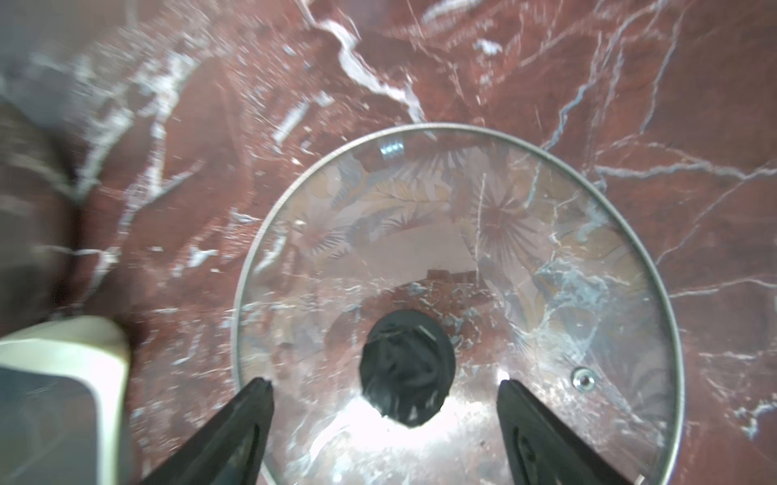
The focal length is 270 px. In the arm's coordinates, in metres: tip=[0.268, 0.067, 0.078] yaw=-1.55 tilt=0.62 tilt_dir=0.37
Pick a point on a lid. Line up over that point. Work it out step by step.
Lid: at (438, 219)
Where the gripper would land: (394, 373)
Error right in the picture ~ 0.017 m
Error up in the picture ~ 0.069 m
Picture right, in the arm's axes = (cos(yaw), sin(yaw)) = (cos(-1.55), sin(-1.55)) = (0.021, -1.000)
Picture up, in the arm's axes = (-sin(yaw), cos(yaw)) = (1.000, 0.021)
Move = error right * picture right + error up * picture up = 0.017 * (0.021, -1.000) + 0.069 * (1.000, 0.021) = (0.069, -0.016) m
New position = tip + move = (0.268, 0.067) + (0.069, -0.016) = (0.337, 0.051) m
Length of the move = sqrt(0.069**2 + (-0.016)**2) = 0.071 m
Lined up already (within 0.02 m)? 0.071 >= 0.02, so no
